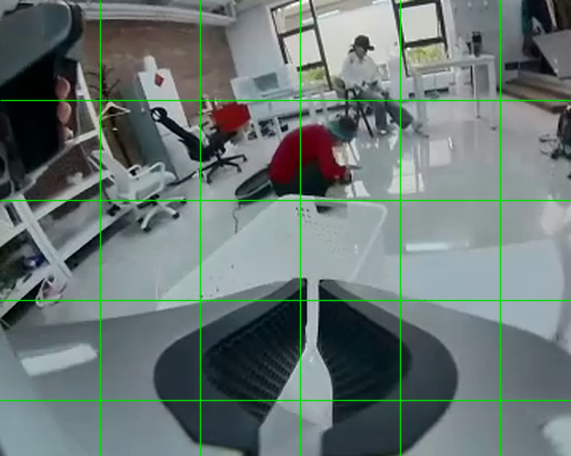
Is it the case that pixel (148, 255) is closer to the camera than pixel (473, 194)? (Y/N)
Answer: N.
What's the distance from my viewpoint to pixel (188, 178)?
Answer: About 3.4 m.
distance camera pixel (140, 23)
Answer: About 2.6 m.
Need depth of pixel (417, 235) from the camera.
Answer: About 1.2 m.
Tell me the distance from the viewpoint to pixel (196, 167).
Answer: About 3.5 m.
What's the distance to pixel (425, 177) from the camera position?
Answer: About 1.6 m.
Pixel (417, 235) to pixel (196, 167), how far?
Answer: About 3.2 m.
